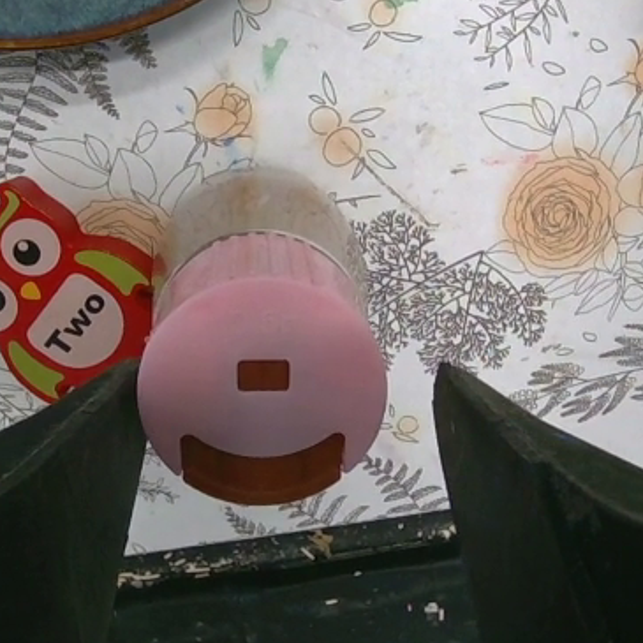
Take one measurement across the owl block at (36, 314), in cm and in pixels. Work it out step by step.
Real size ≈ 4.7 cm
Edge pixels: (6, 360), (88, 236)
Apparent size = √((88 - 6)² + (360 - 236)²) = 149 px
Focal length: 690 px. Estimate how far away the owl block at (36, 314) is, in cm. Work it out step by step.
Distance from the camera = focal length · real size / apparent size = 690 · 4.7 / 149 = 21.8 cm
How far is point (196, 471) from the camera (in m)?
0.131
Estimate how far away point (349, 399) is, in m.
0.128
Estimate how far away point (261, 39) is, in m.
0.210
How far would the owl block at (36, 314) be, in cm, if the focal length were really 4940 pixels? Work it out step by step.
Distance from the camera = focal length · real size / apparent size = 4940 · 4.7 / 149 = 155.8 cm
